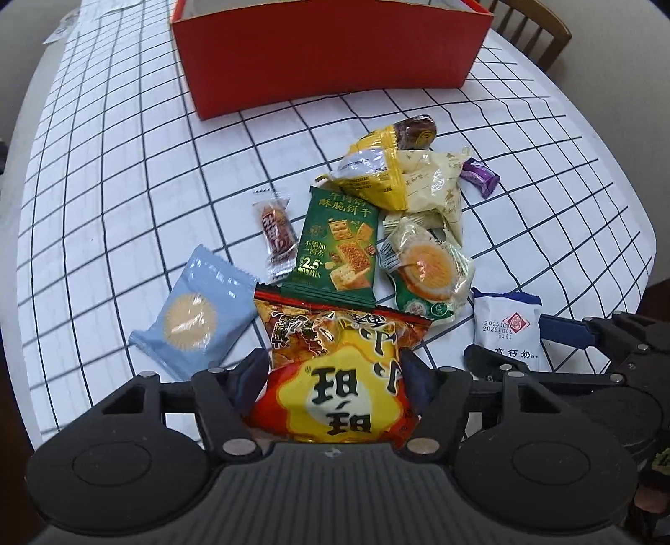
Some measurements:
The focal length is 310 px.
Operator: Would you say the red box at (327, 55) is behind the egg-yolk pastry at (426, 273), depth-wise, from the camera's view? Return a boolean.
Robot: true
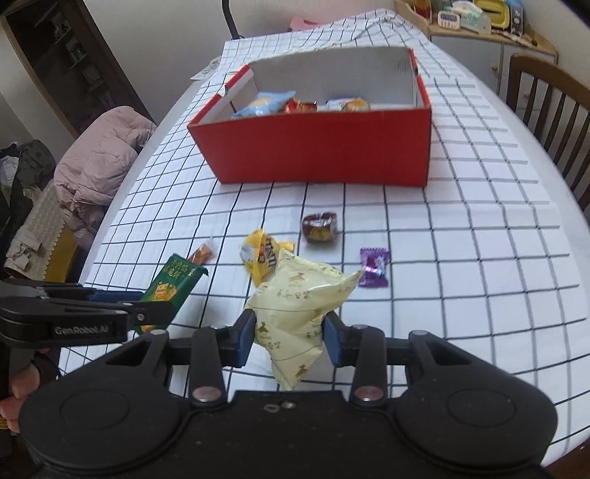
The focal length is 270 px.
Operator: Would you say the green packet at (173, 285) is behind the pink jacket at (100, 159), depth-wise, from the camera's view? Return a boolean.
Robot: false
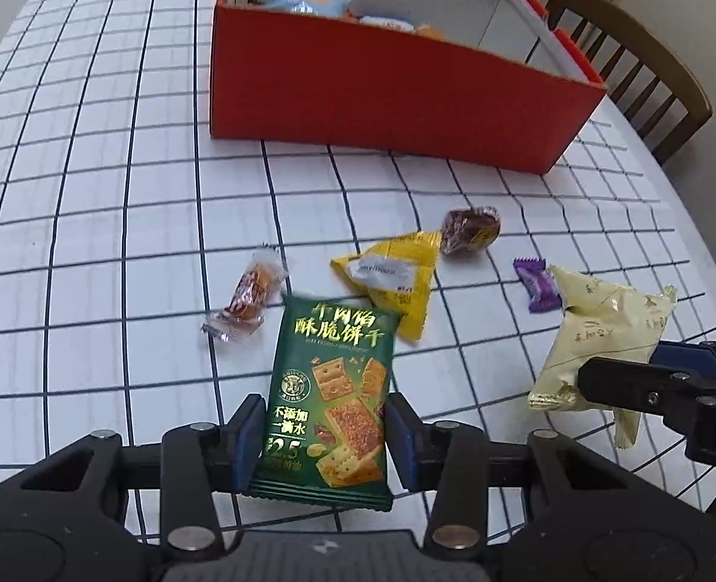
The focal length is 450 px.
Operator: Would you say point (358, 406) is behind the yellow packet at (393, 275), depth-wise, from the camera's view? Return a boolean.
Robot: false
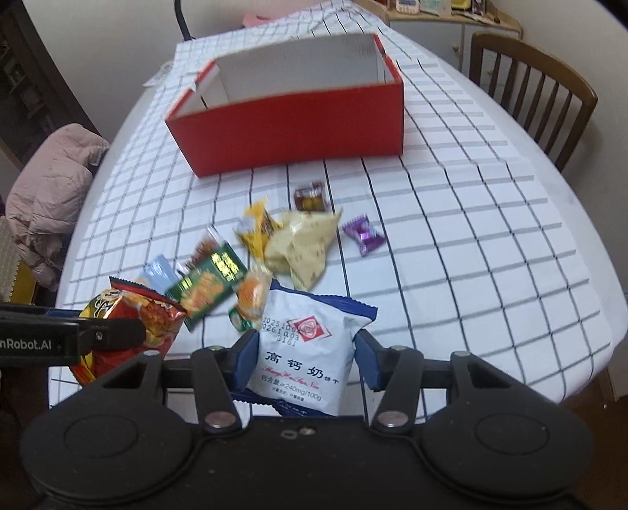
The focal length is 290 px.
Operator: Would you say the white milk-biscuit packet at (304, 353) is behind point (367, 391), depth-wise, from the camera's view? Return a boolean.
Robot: false
